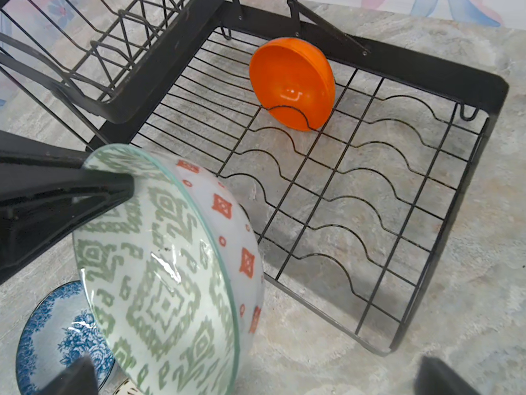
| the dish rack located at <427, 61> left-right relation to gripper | Right |
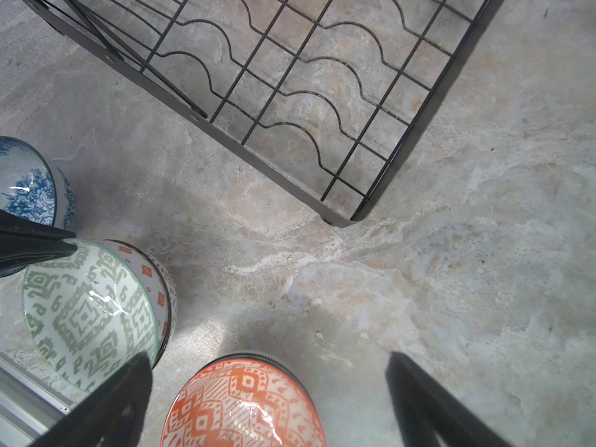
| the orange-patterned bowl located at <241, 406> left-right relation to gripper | Left |
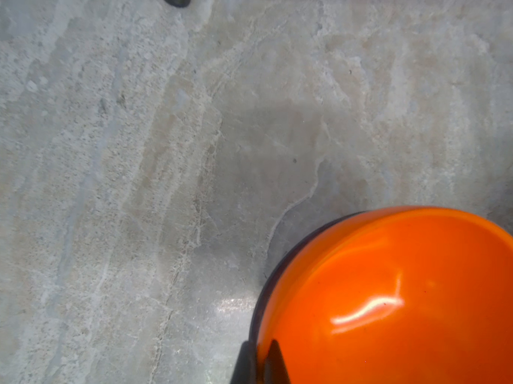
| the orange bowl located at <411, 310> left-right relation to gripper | Right |
